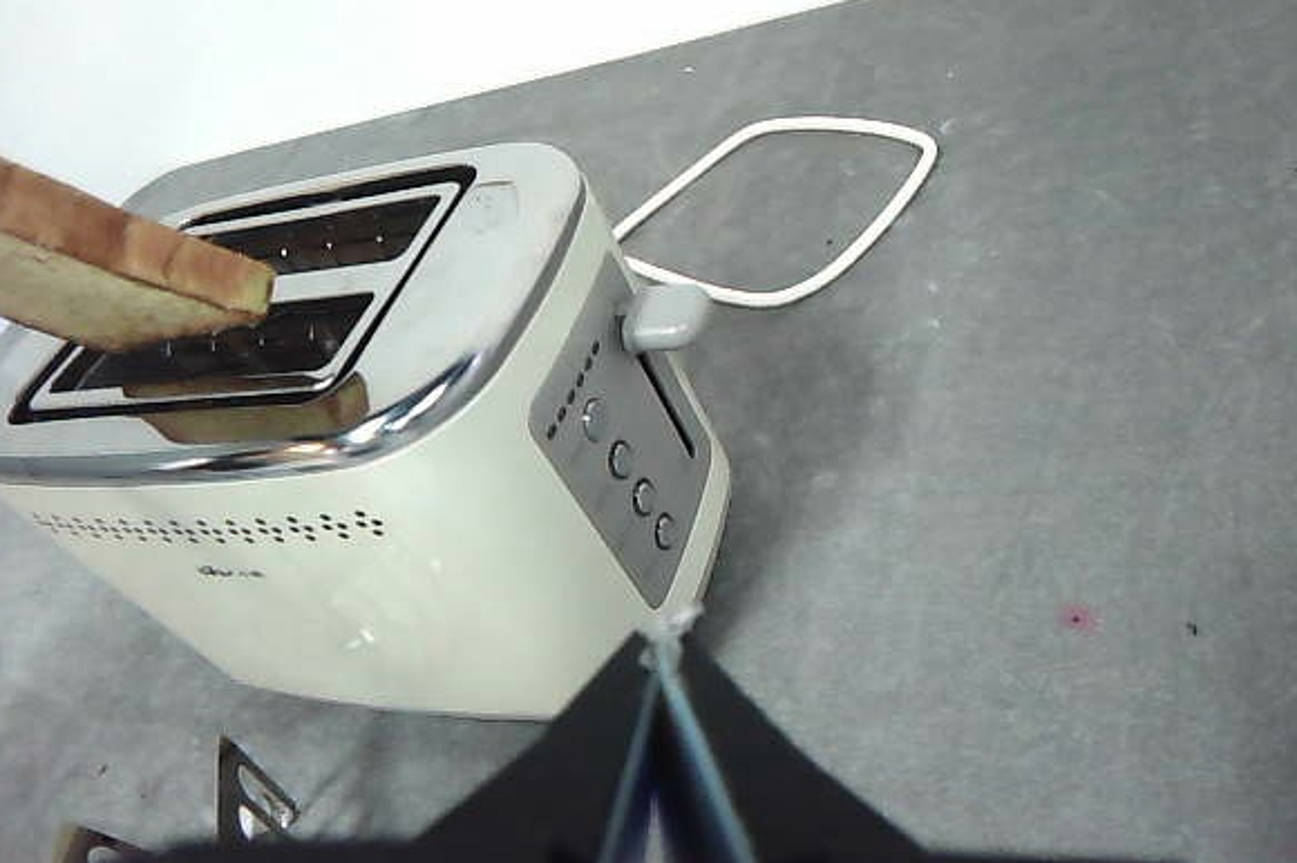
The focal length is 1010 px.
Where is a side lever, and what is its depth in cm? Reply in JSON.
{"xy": [665, 318], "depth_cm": 34.0}
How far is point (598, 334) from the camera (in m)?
0.339
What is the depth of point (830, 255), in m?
0.553
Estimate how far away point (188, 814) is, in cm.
46.0
